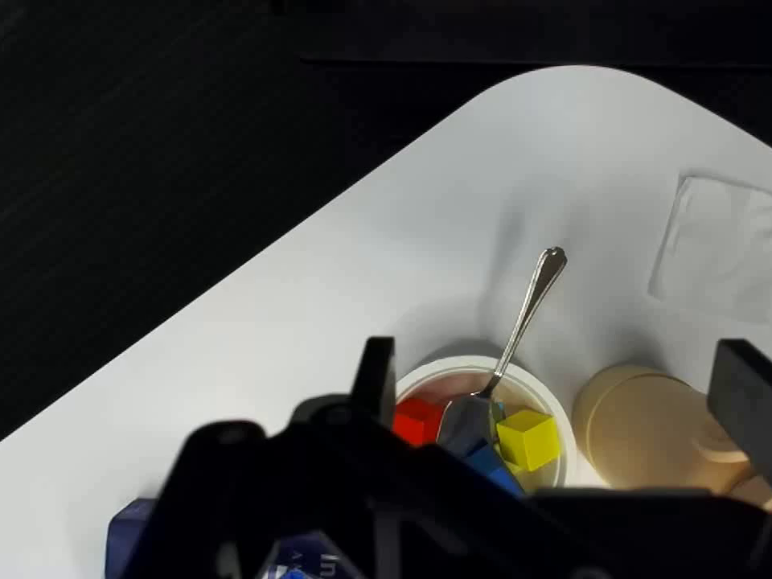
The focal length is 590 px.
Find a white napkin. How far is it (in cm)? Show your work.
Location: (737, 234)
Edge pixels: (713, 313), (750, 187)
Apparent span = sqrt((750 - 713)^2 + (313 - 187)^2) = 131 px
True span ≈ 10.3 cm
Depth = focal length * true span / apparent span = 590 * 10.3 / 131 = 46.4 cm
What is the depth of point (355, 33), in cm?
46.2
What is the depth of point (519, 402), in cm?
44.0
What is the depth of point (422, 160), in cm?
46.8
